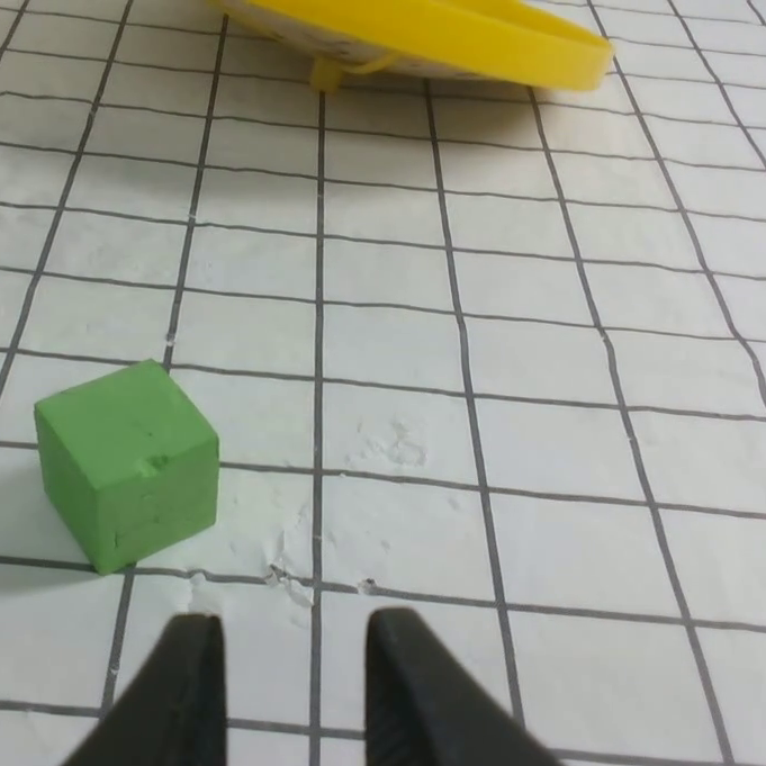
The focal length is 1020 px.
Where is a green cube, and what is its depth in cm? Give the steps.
Position in the image: (127, 440)
Edges: (92, 381), (170, 544)
Apparent span = sqrt((170 - 92)**2 + (544 - 381)**2) = 181 px
Physical span ~ 4.6 cm
Depth = focal length * physical span / apparent span = 1020 * 4.6 / 181 = 25.9 cm
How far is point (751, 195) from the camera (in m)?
0.414
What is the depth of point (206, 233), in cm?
37.0
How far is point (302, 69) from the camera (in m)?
0.466
